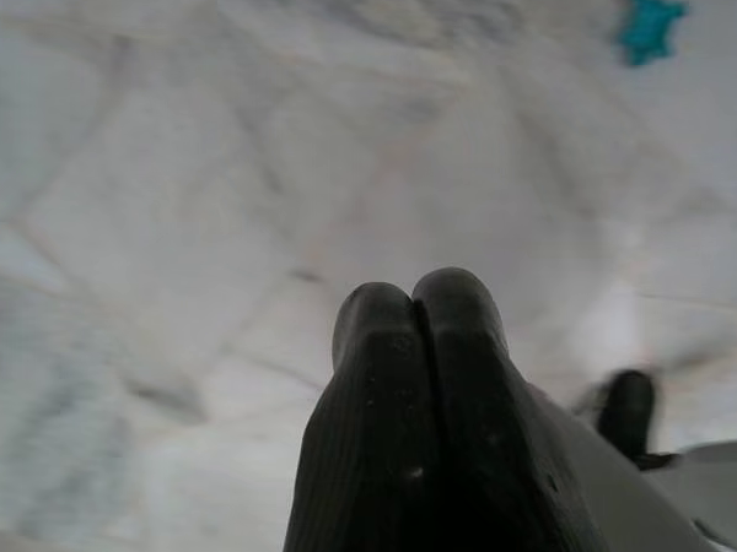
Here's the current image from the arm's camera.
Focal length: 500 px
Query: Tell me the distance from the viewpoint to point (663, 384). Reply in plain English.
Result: Point (663, 384) lies at roughly 0.634 m from the camera.
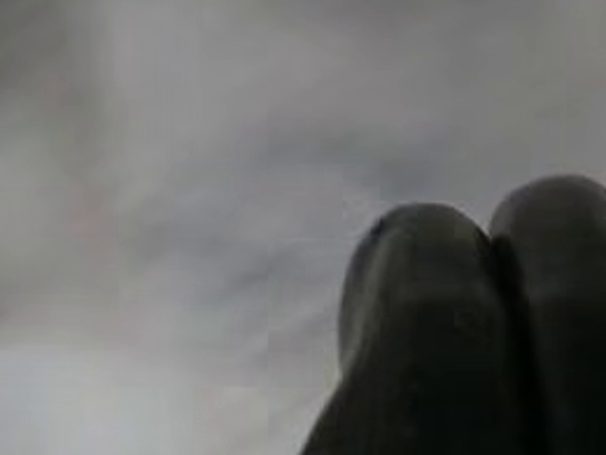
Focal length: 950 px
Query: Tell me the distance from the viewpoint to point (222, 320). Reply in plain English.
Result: Point (222, 320) lies at roughly 0.633 m from the camera.
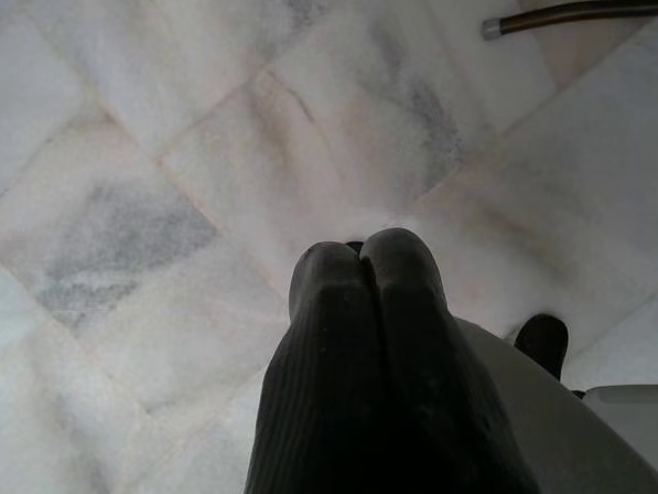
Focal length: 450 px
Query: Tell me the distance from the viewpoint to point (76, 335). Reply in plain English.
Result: Point (76, 335) lies at roughly 0.626 m from the camera.
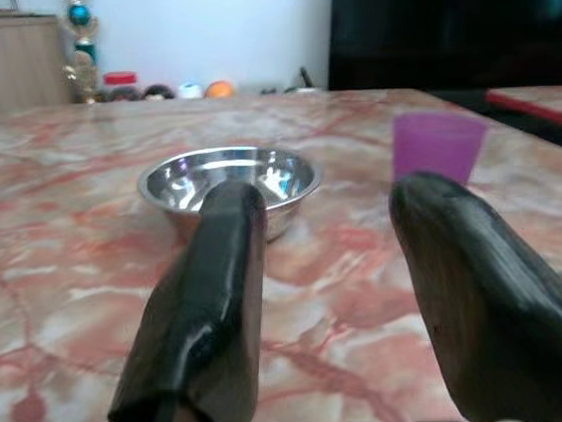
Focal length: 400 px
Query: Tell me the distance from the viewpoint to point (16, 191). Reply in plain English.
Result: Point (16, 191) lies at roughly 0.429 m from the camera.
